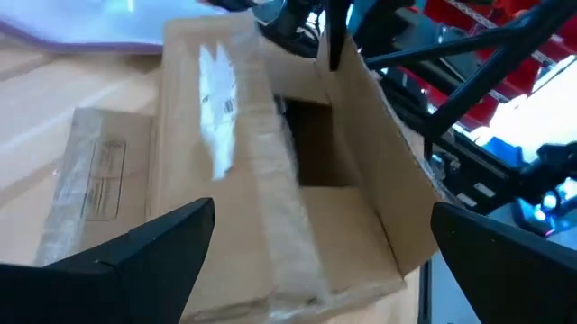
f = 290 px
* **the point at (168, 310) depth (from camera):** 3 inches.
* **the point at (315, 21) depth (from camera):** 22 inches.
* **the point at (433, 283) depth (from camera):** 16 inches.
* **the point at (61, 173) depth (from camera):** 11 inches.
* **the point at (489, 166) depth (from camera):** 24 inches.
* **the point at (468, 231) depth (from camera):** 3 inches.
